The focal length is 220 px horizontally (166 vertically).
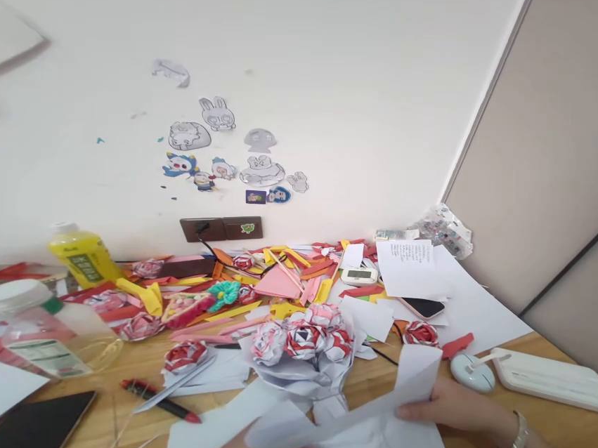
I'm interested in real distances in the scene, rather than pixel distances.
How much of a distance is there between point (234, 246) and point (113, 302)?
0.244 meters

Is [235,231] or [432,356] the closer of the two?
[432,356]

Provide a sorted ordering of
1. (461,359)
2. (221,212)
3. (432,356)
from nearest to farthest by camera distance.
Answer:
(432,356) → (461,359) → (221,212)

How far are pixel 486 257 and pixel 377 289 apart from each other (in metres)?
0.312

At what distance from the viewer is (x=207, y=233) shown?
602 mm

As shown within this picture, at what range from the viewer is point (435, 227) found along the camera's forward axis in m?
0.602

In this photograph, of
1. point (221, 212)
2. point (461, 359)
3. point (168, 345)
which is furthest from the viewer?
point (221, 212)

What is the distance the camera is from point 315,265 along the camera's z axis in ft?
1.905

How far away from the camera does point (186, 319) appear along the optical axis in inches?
17.82

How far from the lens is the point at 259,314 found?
0.463 m

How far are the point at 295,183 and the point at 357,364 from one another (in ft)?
1.552

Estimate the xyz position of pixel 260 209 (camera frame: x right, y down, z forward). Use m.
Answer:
(-0.089, -0.048, 0.586)

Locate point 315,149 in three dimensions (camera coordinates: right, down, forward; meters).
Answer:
(0.049, -0.288, 0.651)

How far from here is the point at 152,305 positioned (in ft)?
1.580

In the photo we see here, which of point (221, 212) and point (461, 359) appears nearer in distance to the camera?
point (461, 359)

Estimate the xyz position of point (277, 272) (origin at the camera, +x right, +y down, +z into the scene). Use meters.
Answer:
(-0.046, 0.154, 0.560)

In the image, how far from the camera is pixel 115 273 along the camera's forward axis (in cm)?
56.0

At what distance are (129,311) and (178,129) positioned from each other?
1.469ft

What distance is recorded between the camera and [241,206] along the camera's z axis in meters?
0.564

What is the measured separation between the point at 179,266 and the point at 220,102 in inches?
18.21

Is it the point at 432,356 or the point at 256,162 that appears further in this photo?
the point at 256,162

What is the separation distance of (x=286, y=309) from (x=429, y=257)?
0.382 metres

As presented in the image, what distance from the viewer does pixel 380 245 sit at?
58.1cm
